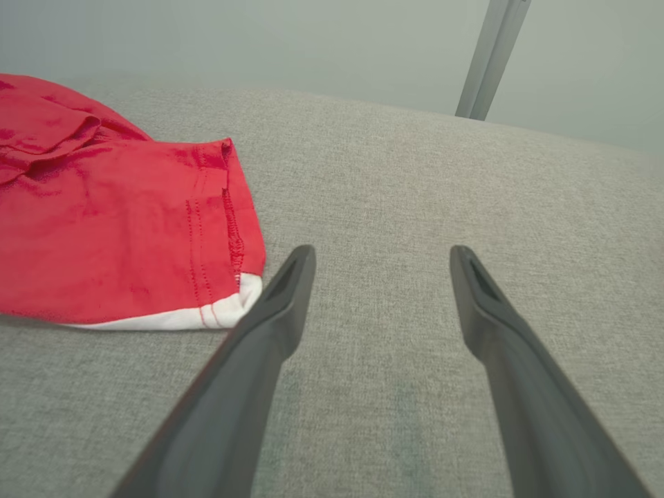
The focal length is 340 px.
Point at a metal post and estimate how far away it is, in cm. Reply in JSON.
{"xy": [489, 61], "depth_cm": 62.1}
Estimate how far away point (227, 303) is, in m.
0.147
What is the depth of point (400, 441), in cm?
12.9
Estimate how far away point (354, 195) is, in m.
0.225
